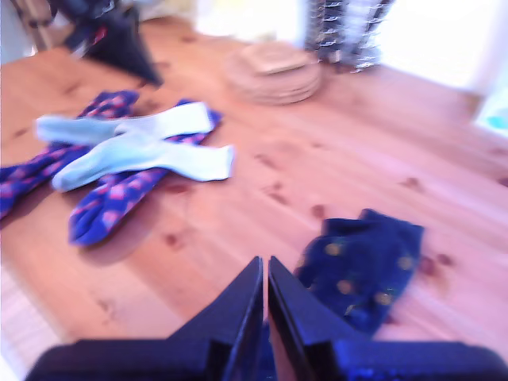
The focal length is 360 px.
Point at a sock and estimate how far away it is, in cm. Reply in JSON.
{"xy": [131, 151], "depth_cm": 47.4}
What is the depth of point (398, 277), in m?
0.369
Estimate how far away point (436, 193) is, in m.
0.486
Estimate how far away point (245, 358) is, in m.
0.090
